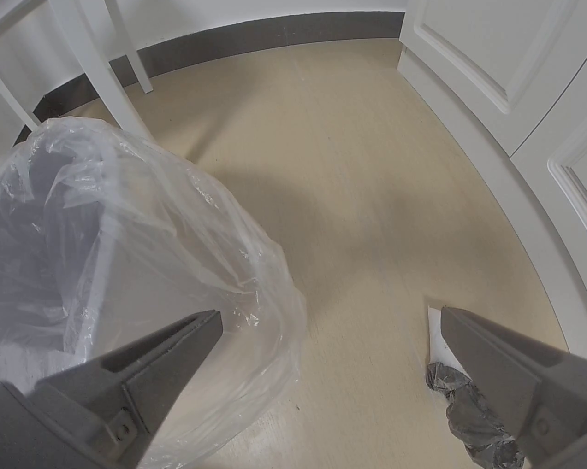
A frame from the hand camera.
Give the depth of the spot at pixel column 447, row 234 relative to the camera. 33.0 cm.
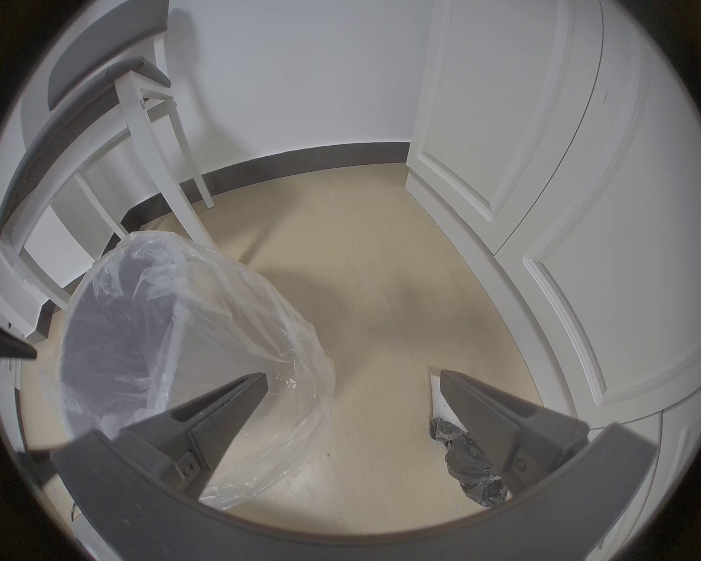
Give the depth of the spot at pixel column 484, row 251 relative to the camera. 36.1 cm.
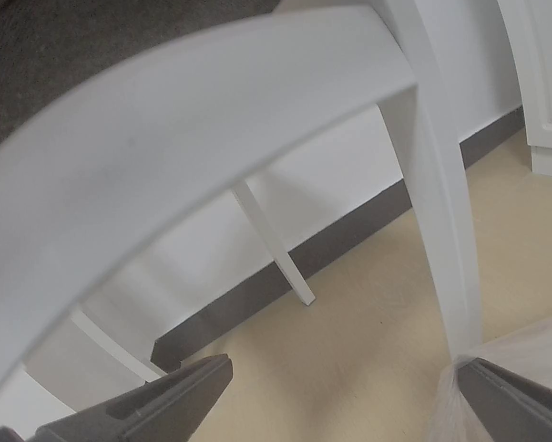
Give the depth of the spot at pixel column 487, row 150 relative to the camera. 61.3 cm.
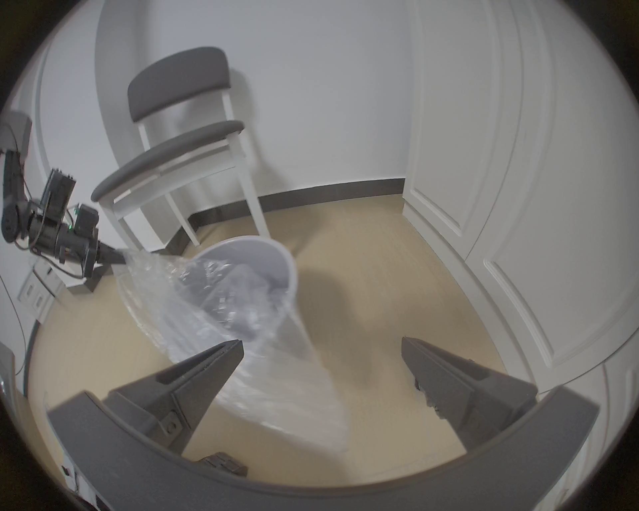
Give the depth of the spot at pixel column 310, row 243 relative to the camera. 65.7 cm.
